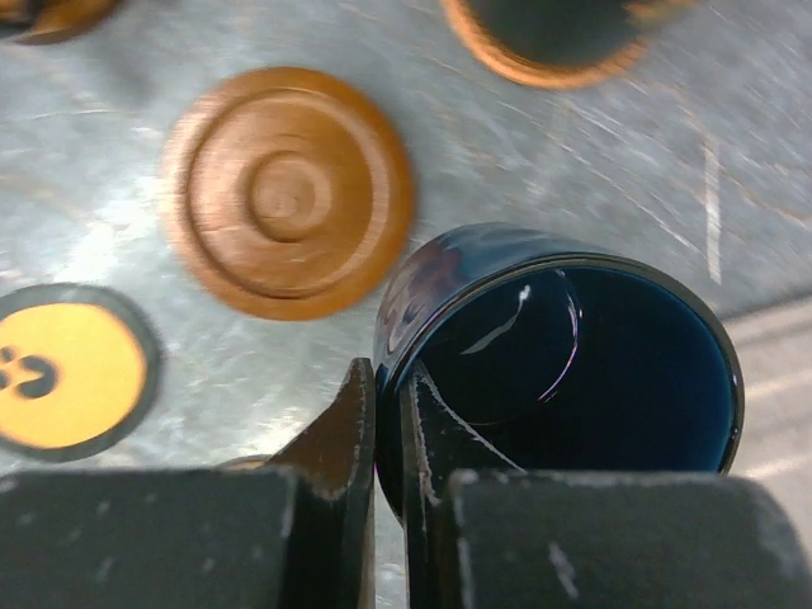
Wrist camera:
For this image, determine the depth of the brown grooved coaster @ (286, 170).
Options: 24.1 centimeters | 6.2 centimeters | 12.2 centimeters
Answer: 24.1 centimeters
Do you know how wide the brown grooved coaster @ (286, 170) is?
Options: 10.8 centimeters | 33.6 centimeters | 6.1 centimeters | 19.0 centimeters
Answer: 10.8 centimeters
